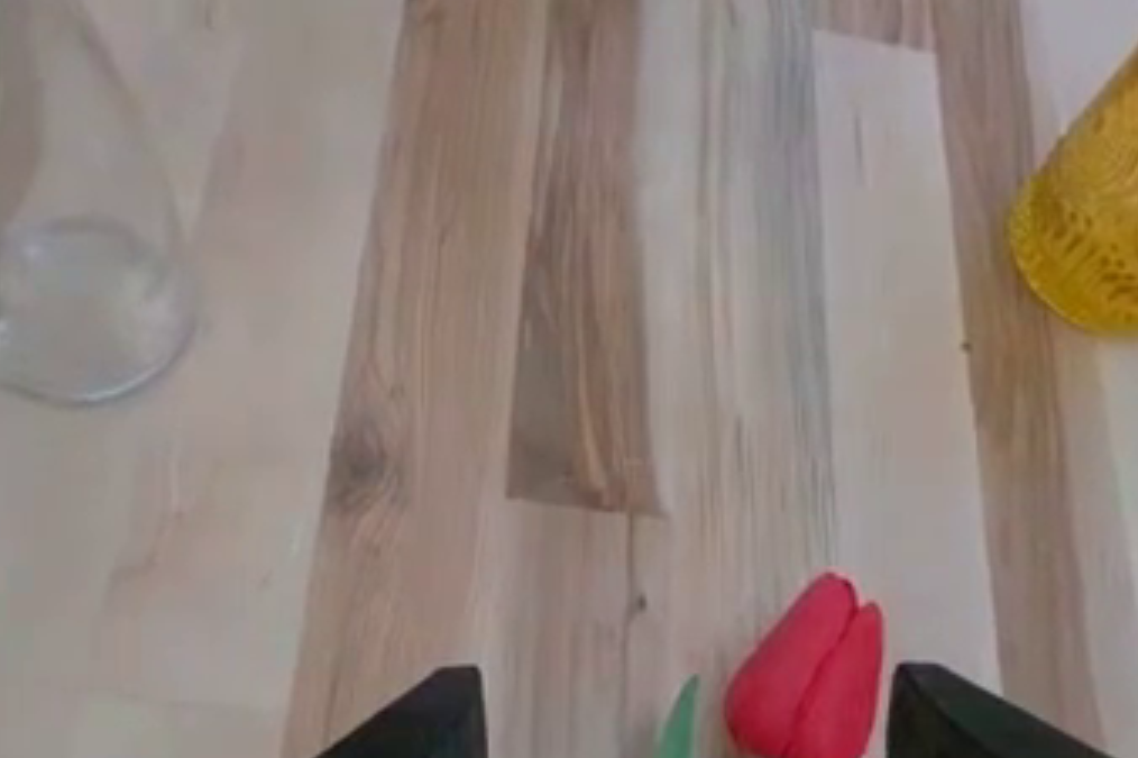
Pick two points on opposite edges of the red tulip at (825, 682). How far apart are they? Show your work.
Real size ≈ 4.0 cm
Opposite edges: (764, 756), (880, 616)
Size in pixels = √((880 - 764)² + (756 - 616)²) = 182 px
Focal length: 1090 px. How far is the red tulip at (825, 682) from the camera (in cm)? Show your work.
Depth = focal length · real size / size in pixels = 1090 · 4.0 / 182 = 24.0 cm
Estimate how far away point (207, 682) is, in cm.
24.2
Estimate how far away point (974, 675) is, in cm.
28.0
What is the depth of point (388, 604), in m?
0.26
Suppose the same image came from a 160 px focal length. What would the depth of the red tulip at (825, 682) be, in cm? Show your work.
Depth = focal length · real size / size in pixels = 160 · 4.0 / 182 = 3.5 cm
